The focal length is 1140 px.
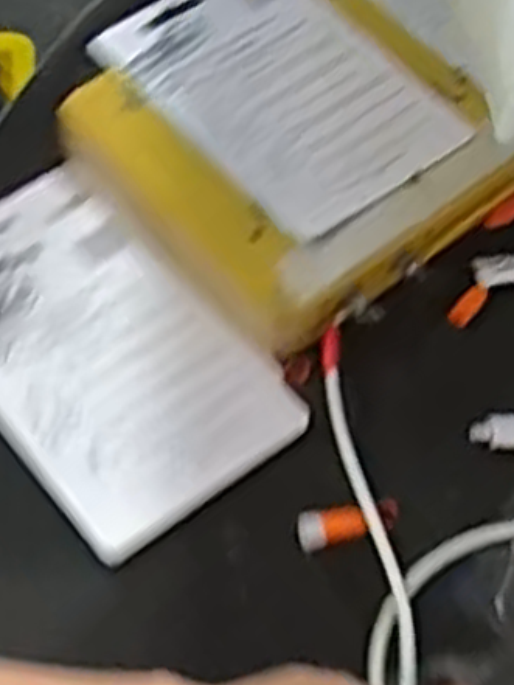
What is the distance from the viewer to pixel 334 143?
0.568 m

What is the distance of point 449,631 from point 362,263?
0.561ft

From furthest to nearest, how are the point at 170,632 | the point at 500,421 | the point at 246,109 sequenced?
the point at 246,109
the point at 500,421
the point at 170,632

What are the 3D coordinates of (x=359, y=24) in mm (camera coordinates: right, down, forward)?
(53, -163, 617)

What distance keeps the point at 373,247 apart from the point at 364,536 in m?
0.134

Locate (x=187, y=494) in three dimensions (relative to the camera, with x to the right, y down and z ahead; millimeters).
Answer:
(-31, 66, 493)

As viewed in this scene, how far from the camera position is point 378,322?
543 mm

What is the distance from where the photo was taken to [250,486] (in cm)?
49.7

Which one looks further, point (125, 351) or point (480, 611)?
point (125, 351)

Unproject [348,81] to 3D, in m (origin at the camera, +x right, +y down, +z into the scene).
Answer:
(0.046, -0.129, 0.591)

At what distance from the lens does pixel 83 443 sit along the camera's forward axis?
0.508 m

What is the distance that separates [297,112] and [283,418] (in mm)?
158

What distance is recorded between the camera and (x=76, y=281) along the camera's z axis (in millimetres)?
560

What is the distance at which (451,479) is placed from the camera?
506 millimetres

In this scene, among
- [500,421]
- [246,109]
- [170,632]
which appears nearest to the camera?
[170,632]

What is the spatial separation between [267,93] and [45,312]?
0.504 ft

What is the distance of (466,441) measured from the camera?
0.516 metres

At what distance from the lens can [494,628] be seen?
18.49 inches

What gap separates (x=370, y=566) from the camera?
1.586 ft

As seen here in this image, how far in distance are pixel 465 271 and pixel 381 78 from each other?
0.351 ft

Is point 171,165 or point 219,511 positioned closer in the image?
point 219,511

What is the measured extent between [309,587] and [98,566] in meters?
0.091

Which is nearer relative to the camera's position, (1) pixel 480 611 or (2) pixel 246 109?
(1) pixel 480 611
